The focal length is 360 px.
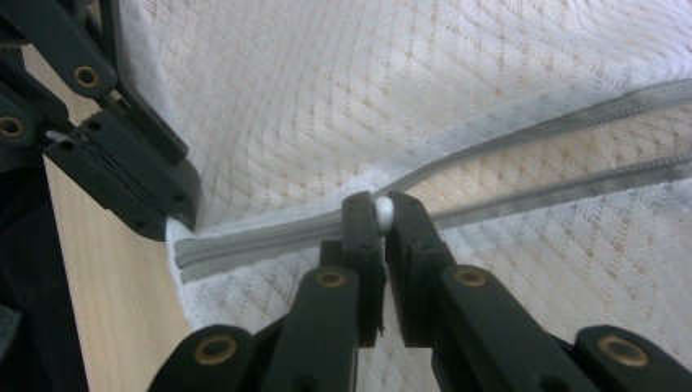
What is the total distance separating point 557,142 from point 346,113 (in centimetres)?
7.7

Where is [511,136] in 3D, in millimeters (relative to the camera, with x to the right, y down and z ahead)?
(61, -22, 129)

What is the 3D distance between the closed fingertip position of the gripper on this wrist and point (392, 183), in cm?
2.3

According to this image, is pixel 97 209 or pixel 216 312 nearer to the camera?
pixel 216 312

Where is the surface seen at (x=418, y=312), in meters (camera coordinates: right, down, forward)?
(0.015, 0.024, 0.072)

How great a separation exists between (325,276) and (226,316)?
49mm

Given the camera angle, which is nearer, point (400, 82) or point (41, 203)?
point (400, 82)

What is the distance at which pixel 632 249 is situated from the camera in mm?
120

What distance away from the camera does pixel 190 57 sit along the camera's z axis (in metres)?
0.14

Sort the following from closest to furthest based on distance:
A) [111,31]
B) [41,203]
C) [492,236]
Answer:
[111,31], [492,236], [41,203]

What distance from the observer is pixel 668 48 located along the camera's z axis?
128 millimetres

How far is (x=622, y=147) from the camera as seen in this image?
0.12 meters

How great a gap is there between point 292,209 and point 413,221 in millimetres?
59

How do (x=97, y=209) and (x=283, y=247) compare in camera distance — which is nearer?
(x=283, y=247)

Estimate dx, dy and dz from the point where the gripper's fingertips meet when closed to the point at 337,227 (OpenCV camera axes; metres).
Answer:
(-0.011, 0.003, -0.006)

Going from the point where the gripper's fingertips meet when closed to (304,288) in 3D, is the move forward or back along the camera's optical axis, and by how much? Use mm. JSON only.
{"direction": "back", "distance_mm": 48}

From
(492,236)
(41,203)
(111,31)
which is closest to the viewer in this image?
(111,31)

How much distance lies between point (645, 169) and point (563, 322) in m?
0.06

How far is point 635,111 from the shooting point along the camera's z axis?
0.13 meters

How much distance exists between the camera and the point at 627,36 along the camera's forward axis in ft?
0.43

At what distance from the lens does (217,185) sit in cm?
13.4

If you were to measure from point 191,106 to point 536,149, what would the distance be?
13.2 cm

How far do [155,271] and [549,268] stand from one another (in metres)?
0.14

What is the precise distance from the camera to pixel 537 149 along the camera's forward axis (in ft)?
0.42

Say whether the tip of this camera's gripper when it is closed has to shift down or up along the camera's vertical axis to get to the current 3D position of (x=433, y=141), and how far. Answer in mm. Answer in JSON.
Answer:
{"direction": "up", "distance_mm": 27}

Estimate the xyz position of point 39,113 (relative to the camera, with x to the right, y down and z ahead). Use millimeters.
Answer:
(-77, -21, 89)

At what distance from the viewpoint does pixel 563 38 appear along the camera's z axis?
133 mm
